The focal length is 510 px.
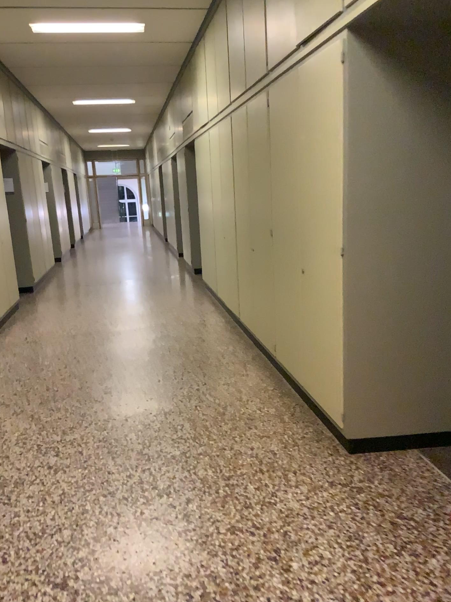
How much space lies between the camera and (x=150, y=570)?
6.88 ft

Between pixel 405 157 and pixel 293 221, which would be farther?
pixel 293 221

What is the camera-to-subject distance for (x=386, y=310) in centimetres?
267

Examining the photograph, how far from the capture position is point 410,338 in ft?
8.96

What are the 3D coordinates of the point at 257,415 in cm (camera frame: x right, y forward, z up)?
(22, 343, -77)

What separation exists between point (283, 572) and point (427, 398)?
1.27 metres

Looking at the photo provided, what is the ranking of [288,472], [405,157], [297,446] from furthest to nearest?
[297,446], [288,472], [405,157]

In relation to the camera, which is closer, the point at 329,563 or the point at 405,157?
the point at 329,563

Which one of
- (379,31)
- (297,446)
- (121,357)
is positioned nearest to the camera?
(379,31)

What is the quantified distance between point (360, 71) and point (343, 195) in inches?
22.8

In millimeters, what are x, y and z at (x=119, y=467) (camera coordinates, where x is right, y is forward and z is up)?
(-598, 2880, -938)

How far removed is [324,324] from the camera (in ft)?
9.60

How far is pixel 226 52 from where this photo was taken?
4.65 m

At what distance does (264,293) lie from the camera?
13.8 ft

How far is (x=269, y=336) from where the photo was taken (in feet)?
13.8

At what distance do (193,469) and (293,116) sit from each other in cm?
217

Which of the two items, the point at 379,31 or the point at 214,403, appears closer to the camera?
the point at 379,31

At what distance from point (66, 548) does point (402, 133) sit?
248 cm

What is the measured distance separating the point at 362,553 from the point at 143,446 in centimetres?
146

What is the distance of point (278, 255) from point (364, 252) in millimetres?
1137

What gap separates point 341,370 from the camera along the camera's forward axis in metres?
2.74

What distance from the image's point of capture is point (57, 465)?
2.94m

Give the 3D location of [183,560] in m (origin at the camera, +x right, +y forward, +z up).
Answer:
(-0.17, 2.14, -1.08)
